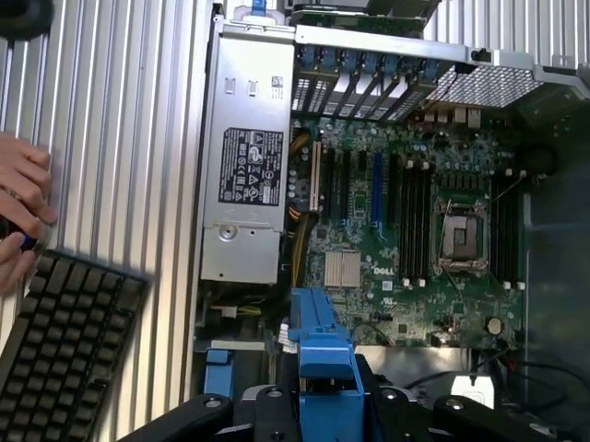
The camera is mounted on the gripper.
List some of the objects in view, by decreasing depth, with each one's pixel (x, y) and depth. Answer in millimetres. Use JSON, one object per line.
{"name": "black RAM slot", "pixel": [513, 194], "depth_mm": 483}
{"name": "black RAM slot", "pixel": [495, 228], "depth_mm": 478}
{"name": "black RAM slot", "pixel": [419, 175], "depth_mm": 472}
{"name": "black RAM slot", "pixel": [414, 174], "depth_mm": 471}
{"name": "black RAM slot", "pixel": [424, 228], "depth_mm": 468}
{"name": "black RAM slot", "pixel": [394, 160], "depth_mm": 467}
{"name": "green motherboard", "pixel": [416, 238], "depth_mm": 466}
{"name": "black RAM slot", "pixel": [404, 231], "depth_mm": 465}
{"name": "black RAM slot", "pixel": [345, 176], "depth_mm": 459}
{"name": "black RAM slot", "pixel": [328, 171], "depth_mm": 458}
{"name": "black keyboard", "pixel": [60, 358], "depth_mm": 402}

